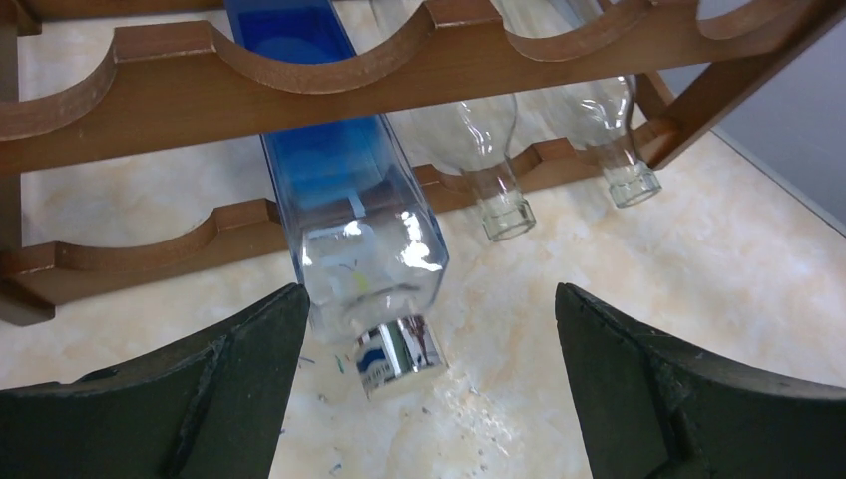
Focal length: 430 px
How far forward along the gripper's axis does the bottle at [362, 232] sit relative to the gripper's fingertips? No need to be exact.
around 3 centimetres

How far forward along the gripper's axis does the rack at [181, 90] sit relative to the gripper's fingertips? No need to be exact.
around 4 centimetres

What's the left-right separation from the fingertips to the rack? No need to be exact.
left by 8 centimetres

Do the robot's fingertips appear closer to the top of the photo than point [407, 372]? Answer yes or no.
yes

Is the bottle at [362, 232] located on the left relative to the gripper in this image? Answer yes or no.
yes

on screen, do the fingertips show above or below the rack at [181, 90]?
below

